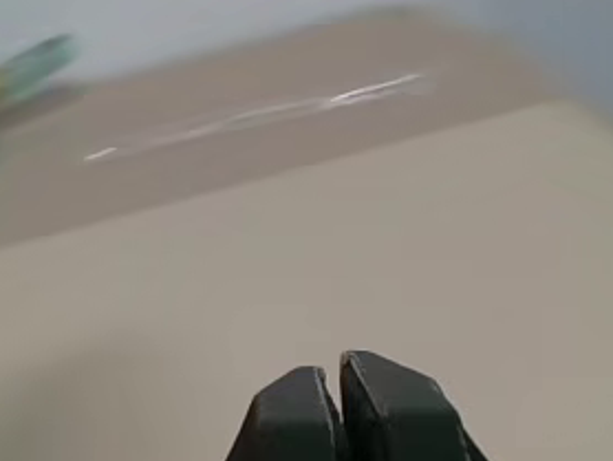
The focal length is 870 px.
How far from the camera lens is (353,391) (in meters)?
0.086

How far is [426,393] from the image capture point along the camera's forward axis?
3.15 inches

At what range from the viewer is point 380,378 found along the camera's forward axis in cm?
8.4

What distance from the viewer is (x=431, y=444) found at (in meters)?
0.072

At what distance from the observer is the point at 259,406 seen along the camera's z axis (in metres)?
0.080

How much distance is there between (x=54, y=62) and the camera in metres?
0.536

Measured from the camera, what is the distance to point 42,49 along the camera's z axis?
1.765 ft
